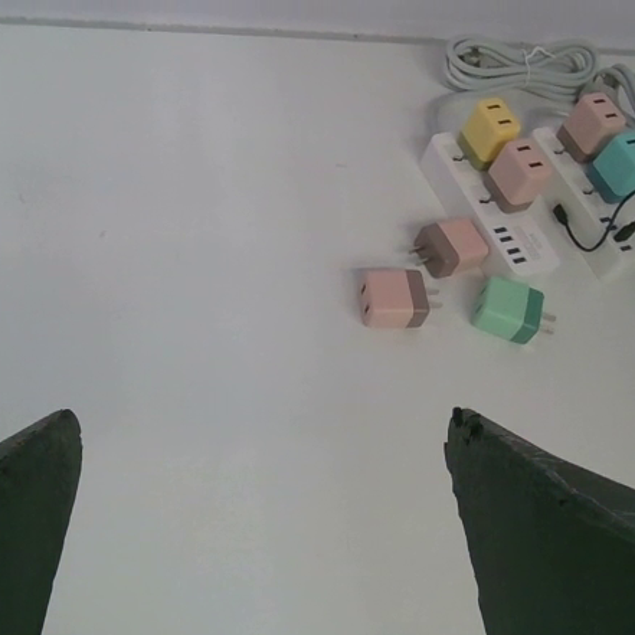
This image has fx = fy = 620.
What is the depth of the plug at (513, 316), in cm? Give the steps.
Real span ≈ 4.6 cm
Opposite edges: (506, 338), (525, 284)
Apparent span = √((525 − 506)² + (338 − 284)²) = 57 px
Distance from the camera = focal length × real span / apparent span = 620 × 4.6 / 57 = 50.0 cm
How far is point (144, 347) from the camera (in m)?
0.443
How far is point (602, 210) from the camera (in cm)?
53.5
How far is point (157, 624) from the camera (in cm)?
36.1
